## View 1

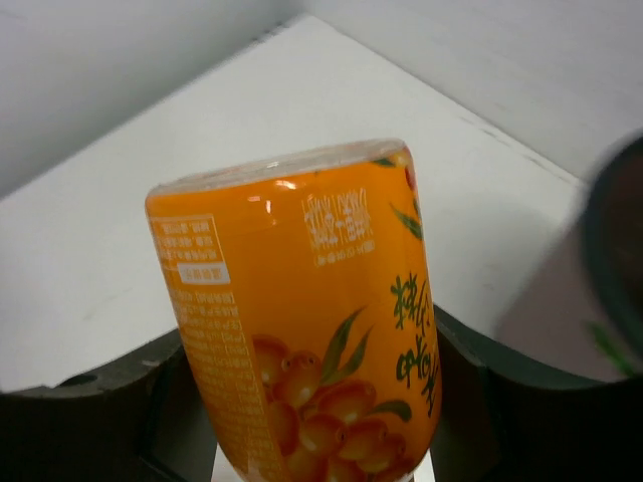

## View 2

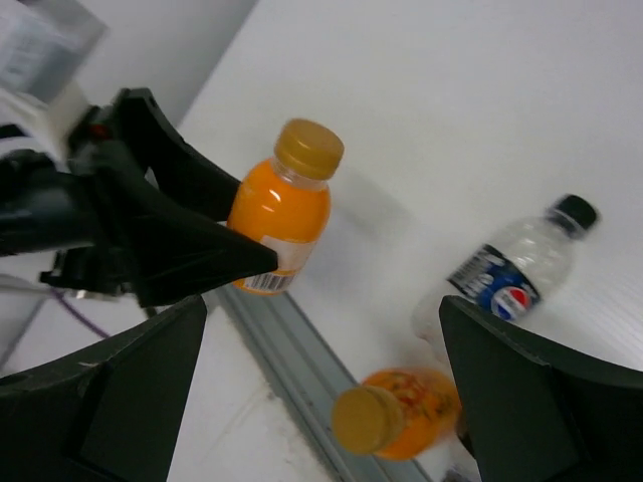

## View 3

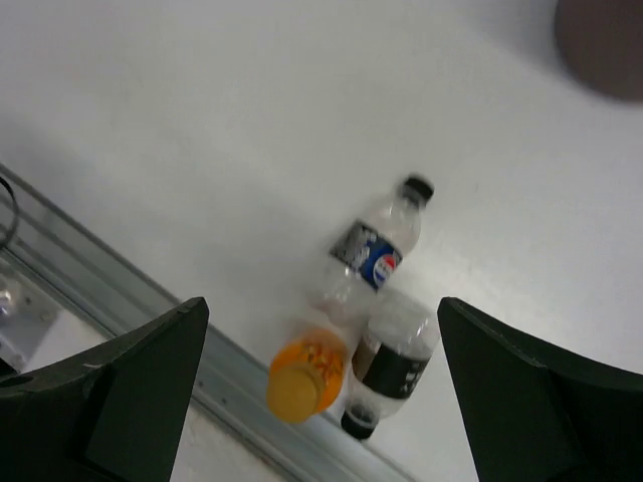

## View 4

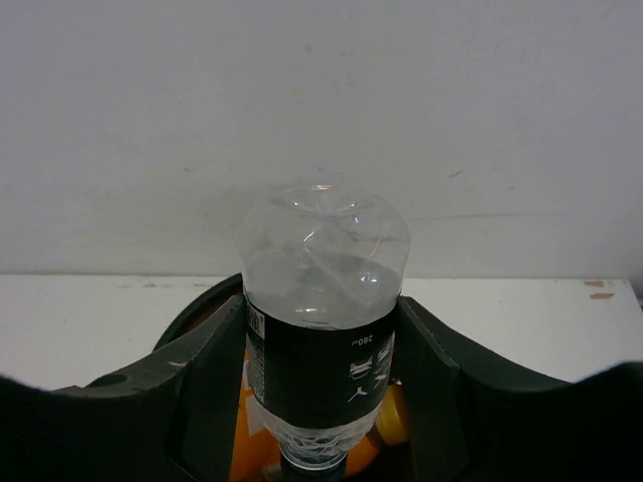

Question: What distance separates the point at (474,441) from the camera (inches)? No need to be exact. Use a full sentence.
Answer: In camera coordinates, the point at (474,441) has a depth of 3 in.

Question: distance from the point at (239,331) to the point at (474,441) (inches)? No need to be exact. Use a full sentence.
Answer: In the real scene, the point at (239,331) and the point at (474,441) are separated by 3 in, point to point.

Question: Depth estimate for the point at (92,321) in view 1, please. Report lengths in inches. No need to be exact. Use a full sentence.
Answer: The distance between the lens and the point at (92,321) in view 1 is 18 in.

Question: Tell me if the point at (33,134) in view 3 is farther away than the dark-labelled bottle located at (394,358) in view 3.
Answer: yes

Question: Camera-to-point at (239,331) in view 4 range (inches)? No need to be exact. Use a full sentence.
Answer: The distance between the lens and the point at (239,331) in view 4 is 5 in.

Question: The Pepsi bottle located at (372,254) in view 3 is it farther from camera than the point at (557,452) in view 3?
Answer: yes

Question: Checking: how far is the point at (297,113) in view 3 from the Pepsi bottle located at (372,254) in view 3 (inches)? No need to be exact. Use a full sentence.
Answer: The Pepsi bottle located at (372,254) in view 3 lies at a distance from the point at (297,113) in view 3 of about 7 in.

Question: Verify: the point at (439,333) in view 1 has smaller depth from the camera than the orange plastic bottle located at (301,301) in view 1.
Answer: no

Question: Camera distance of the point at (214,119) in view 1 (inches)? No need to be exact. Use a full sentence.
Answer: The z-distance from the camera to the point at (214,119) in view 1 is 24 in.

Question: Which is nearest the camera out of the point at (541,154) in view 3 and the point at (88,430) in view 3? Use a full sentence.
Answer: In the depth comparison of the point at (541,154) in view 3 and the point at (88,430) in view 3, the closer one is the point at (88,430) in view 3.

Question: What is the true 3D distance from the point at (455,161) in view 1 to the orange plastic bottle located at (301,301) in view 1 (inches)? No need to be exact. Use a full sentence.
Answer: The estimated distance from the orange plastic bottle located at (301,301) in view 1 to the point at (455,161) in view 1 is 20 in.

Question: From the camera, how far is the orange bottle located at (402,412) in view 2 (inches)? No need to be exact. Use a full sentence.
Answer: The orange bottle located at (402,412) in view 2 is at a depth of 10 in.

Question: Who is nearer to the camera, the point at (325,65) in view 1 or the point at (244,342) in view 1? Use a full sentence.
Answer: In the comparison between the point at (325,65) in view 1 and the point at (244,342) in view 1, the closer to the camera is the point at (244,342) in view 1.

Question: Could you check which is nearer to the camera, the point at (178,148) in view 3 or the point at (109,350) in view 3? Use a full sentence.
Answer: Between the point at (178,148) in view 3 and the point at (109,350) in view 3, the one more in the foreground is the point at (109,350) in view 3.

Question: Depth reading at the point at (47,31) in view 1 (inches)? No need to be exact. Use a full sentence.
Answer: The point at (47,31) in view 1 is at a depth of 23 in.

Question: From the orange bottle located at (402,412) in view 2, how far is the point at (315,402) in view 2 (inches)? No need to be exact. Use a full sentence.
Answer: The Euclidean distance from the orange bottle located at (402,412) in view 2 to the point at (315,402) in view 2 measures 6 in.

